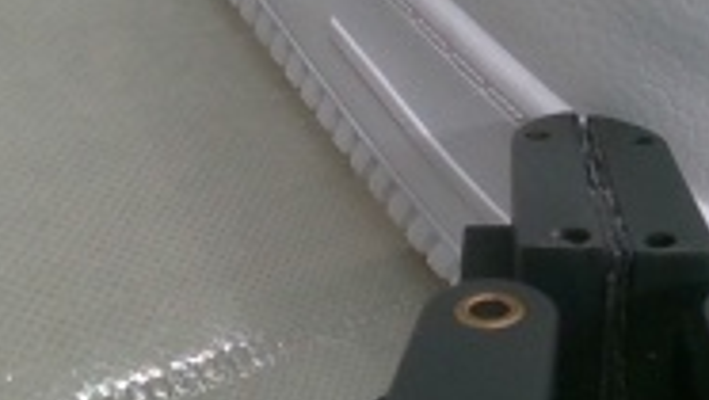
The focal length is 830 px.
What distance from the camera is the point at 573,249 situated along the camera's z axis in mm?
84

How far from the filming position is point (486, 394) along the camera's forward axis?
66 mm

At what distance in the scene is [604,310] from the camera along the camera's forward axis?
0.085 metres

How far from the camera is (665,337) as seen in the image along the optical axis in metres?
0.084
